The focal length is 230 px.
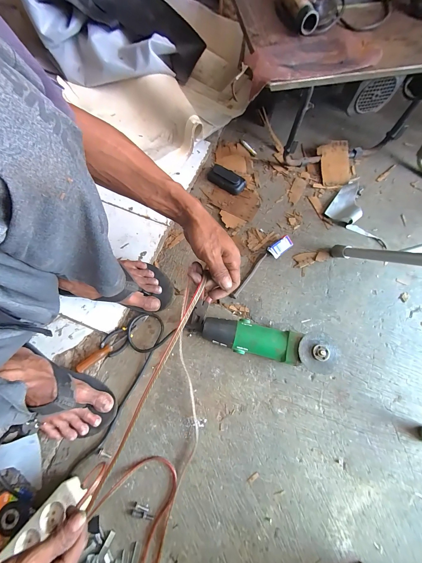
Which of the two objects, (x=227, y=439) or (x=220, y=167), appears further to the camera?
(x=220, y=167)

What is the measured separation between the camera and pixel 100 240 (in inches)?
11.25

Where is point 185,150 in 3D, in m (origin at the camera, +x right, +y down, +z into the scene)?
(-0.068, -0.351, 0.624)

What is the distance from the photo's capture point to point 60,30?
24.37 inches

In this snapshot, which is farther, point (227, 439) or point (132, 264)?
point (132, 264)

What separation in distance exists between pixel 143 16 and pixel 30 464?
1090 mm

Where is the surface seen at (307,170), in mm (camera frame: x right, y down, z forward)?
(276, -317, 662)

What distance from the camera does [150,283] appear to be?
20.85 inches

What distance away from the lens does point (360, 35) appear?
47.0cm

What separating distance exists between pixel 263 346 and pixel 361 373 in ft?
0.761

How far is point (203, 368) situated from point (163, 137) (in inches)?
24.11

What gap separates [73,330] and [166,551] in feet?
1.457

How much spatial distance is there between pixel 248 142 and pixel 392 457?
834 millimetres

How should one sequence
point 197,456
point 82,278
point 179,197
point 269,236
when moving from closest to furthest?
point 179,197 < point 82,278 < point 197,456 < point 269,236

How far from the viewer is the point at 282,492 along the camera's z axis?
1.430 ft

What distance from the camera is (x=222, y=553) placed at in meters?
0.408

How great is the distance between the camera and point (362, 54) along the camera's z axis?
0.442 m

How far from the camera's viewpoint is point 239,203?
626mm

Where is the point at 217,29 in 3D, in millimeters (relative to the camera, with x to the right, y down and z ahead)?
(18, -736, 680)

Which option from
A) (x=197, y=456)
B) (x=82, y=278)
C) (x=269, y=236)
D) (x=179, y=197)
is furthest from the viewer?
(x=269, y=236)

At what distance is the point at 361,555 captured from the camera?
0.406 m

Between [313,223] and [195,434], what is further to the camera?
[313,223]

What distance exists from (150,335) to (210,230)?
0.308 meters
